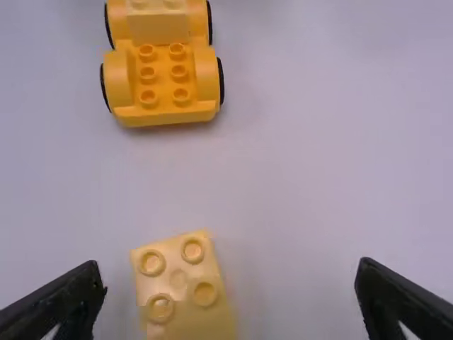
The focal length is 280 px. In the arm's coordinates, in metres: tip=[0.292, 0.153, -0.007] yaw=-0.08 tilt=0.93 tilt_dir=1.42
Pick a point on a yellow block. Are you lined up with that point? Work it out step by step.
Yellow block: pixel (182, 304)
Spot straight below the gripper: (225, 280)
Offset right in the picture ≈ -0.016 m
Offset up in the picture ≈ -0.009 m
Picture right, in the arm's axes = (cos(yaw), sin(yaw)) = (cos(-0.08), sin(-0.08)) = (0.997, -0.080)
Picture up, in the arm's axes = (-sin(yaw), cos(yaw)) = (0.080, 0.997)
Move = offset right × picture right + offset up × picture up = -0.016 × (0.997, -0.080) + (-0.009) × (0.080, 0.997) = (-0.017, -0.008) m
Goal = tip + move = (0.292, 0.153) + (-0.017, -0.008) = (0.275, 0.145) m
Distance to move = √((-0.017)² + (-0.008)²) = 0.019 m
Lined up (within 0.02 m)? 0.019 < 0.02, so yes
